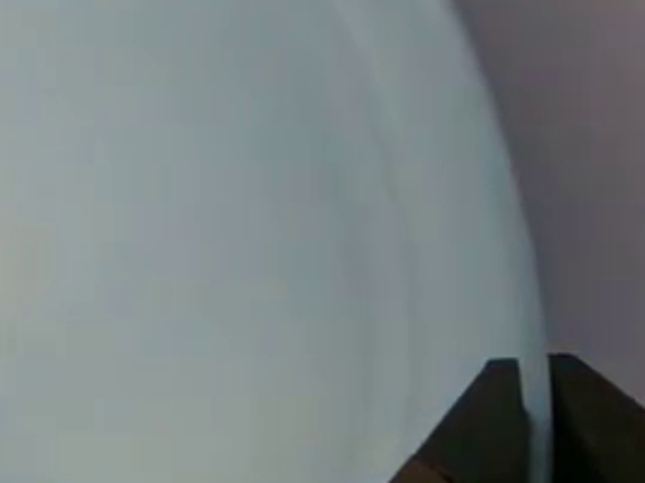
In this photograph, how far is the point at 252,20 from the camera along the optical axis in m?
0.142

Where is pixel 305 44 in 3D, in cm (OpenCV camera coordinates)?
(-0.2, -3.4, 14.0)

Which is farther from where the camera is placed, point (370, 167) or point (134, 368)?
point (134, 368)

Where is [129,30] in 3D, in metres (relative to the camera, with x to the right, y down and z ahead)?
(-0.035, -0.039, 0.151)

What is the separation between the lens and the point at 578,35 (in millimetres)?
137

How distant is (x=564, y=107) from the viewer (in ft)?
0.462

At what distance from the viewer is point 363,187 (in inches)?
5.51

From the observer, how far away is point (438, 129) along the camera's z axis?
13.6cm

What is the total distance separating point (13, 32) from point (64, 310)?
0.181 ft

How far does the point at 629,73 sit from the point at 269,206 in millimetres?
70

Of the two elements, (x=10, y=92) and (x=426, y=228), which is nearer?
(x=426, y=228)

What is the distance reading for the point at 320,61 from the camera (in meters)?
0.139

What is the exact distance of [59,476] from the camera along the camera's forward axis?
17.6 centimetres

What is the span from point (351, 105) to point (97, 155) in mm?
53

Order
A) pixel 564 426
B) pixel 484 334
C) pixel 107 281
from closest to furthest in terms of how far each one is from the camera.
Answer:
pixel 564 426 → pixel 484 334 → pixel 107 281

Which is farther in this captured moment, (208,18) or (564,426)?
(208,18)

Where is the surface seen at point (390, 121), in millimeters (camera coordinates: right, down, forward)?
(12, -21, 137)

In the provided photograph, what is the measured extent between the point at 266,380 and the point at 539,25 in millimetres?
85

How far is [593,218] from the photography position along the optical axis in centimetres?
14.2

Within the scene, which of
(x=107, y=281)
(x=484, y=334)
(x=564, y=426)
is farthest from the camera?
(x=107, y=281)

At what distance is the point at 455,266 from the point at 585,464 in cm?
6.6

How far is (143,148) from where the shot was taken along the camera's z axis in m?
0.155
